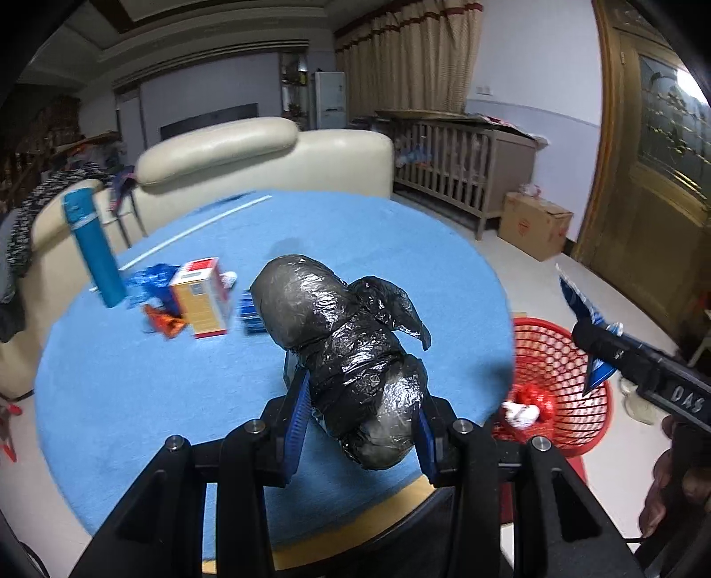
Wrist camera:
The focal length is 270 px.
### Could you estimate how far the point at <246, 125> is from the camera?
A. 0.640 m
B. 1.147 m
A

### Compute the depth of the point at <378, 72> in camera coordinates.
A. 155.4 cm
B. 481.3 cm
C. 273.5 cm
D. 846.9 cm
C

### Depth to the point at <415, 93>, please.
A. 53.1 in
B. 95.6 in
B

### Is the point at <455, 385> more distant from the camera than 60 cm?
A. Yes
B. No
B

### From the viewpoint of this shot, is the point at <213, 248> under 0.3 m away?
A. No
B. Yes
A

